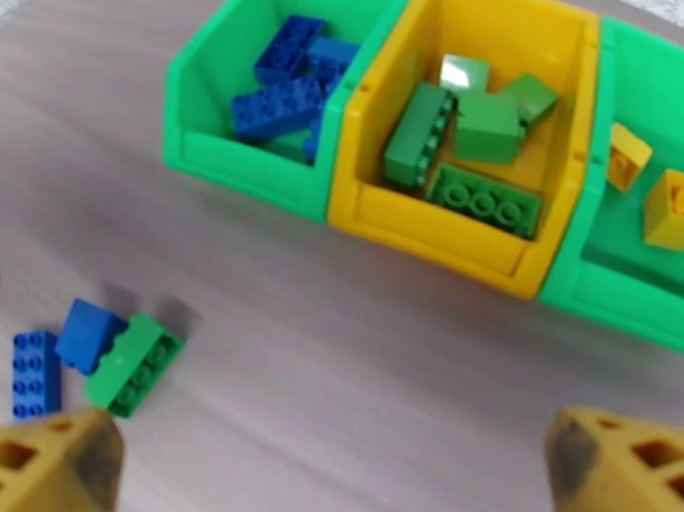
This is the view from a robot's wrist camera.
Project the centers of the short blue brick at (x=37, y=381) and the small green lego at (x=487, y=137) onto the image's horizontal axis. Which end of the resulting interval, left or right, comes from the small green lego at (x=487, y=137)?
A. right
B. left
A

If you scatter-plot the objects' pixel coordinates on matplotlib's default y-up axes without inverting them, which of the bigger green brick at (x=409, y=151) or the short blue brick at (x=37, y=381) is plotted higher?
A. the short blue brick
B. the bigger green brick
A

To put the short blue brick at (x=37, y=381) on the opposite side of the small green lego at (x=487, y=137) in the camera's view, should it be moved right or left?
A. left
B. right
B

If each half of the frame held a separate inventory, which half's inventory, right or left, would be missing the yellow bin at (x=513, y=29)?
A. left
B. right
A

